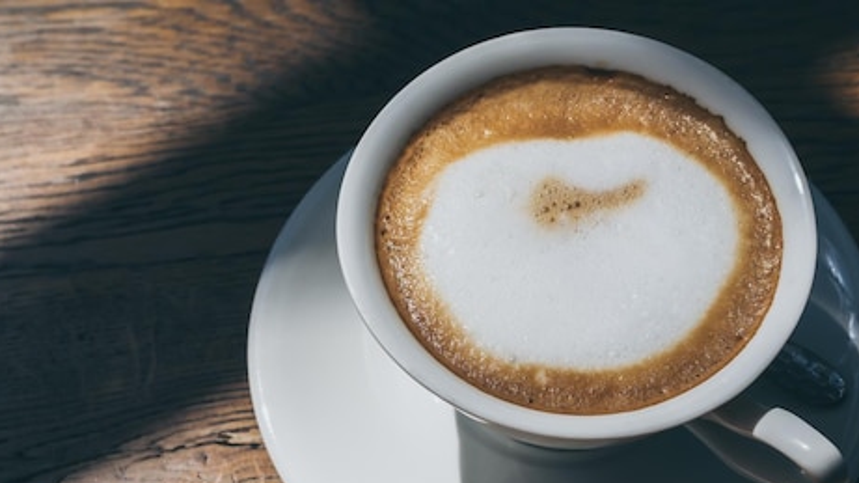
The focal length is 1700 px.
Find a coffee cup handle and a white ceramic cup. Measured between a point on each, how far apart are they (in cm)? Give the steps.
Coffee cup handle: at (776, 450), depth ≈ 36.6 cm
White ceramic cup: at (701, 401), depth ≈ 34.4 cm
Difference across the image ≈ 2.2 cm
Depth difference = 36.6 - 34.4 = 2.2 cm
Distance = √(difference across the image² + depth difference²) = √(2.2² + 2.2²) = 3.1 cm
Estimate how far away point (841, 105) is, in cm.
45.0
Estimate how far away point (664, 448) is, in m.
0.40
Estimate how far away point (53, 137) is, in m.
0.45
